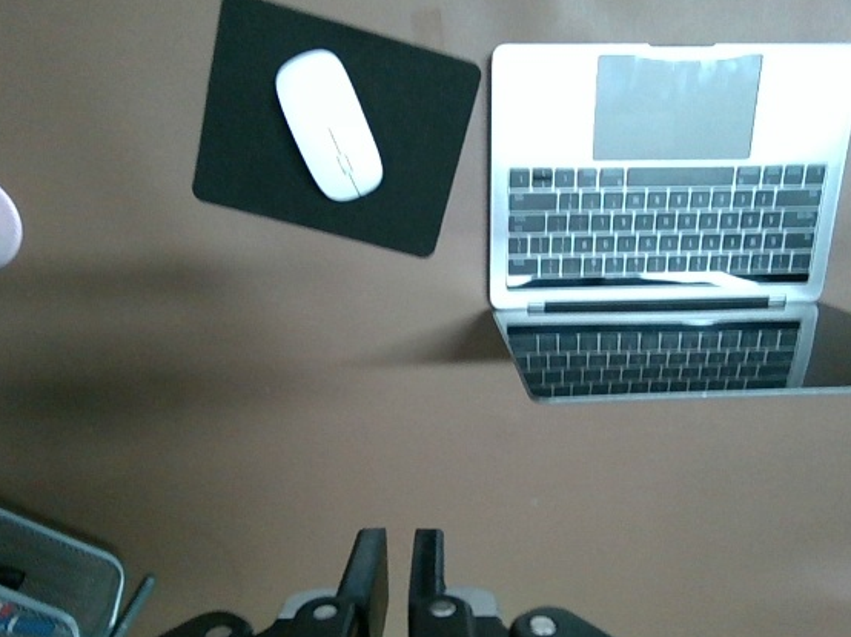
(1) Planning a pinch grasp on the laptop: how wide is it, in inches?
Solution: 11.8
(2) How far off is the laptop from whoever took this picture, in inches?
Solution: 19.6
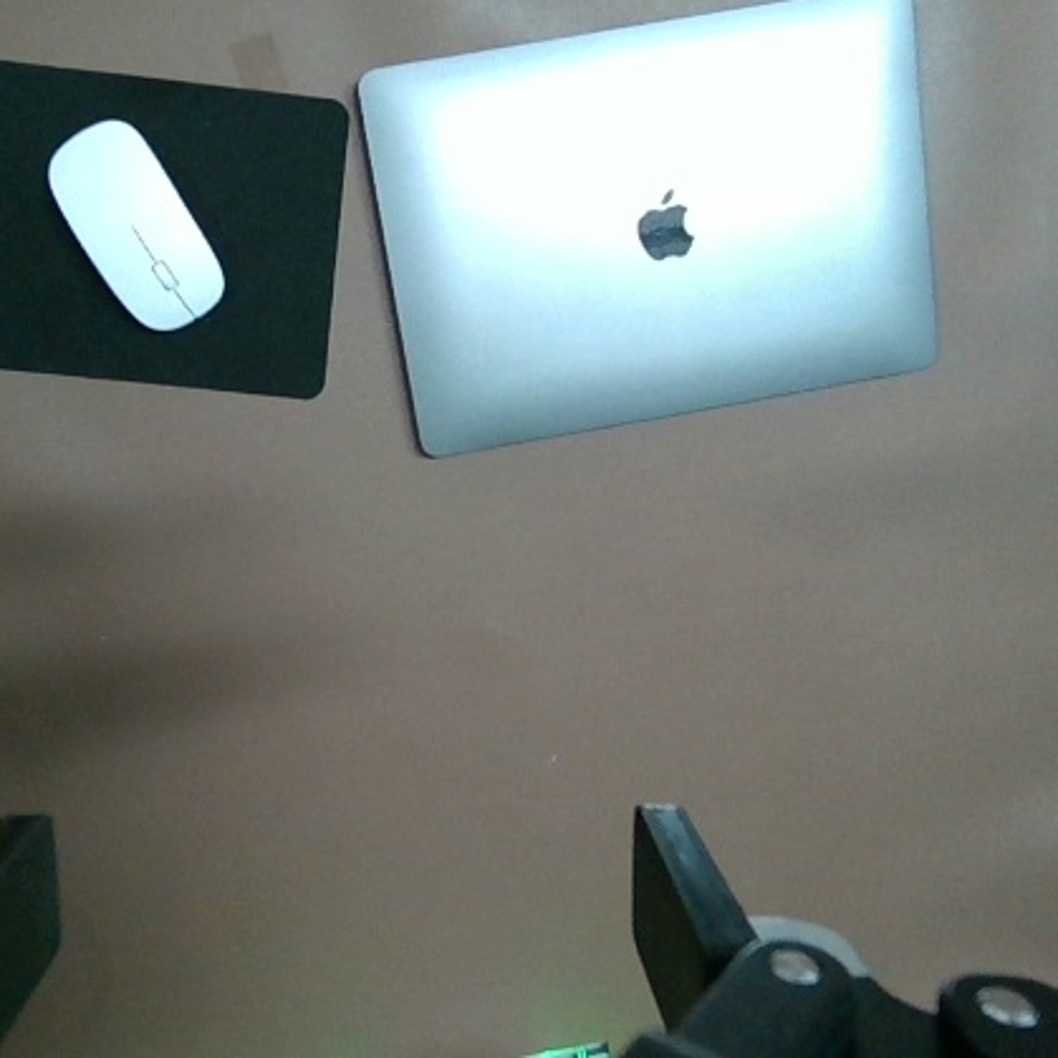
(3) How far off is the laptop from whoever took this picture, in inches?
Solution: 21.1
